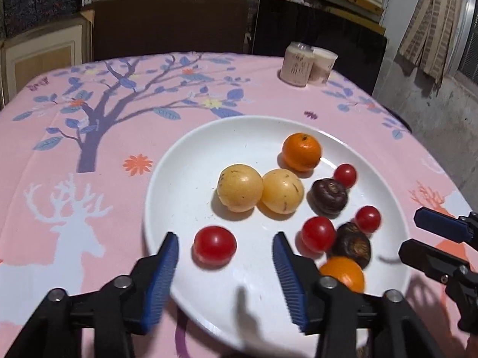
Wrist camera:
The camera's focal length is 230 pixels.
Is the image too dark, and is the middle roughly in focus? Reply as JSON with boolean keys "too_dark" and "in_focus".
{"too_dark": false, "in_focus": true}

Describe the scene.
A white plate holding red, orange, pale yellow and dark brown round produce sits on a table with a pink cloth printed with a tree and deer. Black gripper jaws with blue pads reach in from the bottom edge. Two small containers stand at the far side of the table, with dark furniture behind.

Guess how far the red tomato at x=215, y=246 is from the lens.
158 millimeters.

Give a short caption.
Gripper over a plate of colorful round produce

